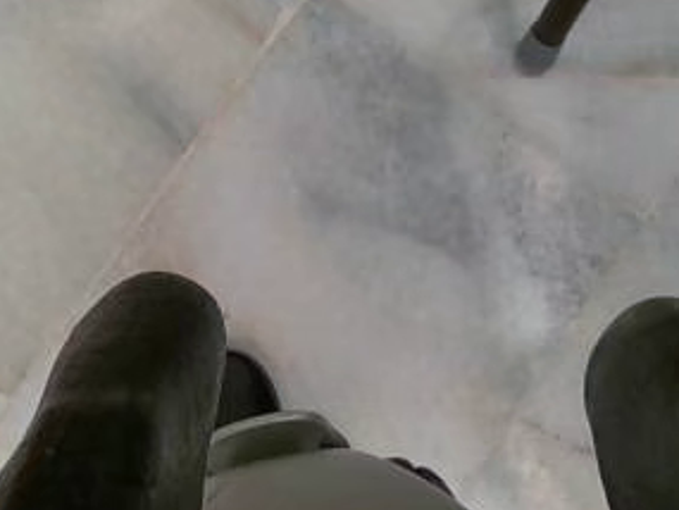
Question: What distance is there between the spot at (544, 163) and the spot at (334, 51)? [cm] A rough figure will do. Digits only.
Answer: 16

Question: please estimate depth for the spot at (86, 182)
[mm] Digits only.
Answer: 629

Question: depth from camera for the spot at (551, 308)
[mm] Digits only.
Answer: 654

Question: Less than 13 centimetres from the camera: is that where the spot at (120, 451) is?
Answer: Yes.

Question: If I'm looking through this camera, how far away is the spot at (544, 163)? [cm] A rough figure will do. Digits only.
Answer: 66

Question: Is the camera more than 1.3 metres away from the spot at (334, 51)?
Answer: No.

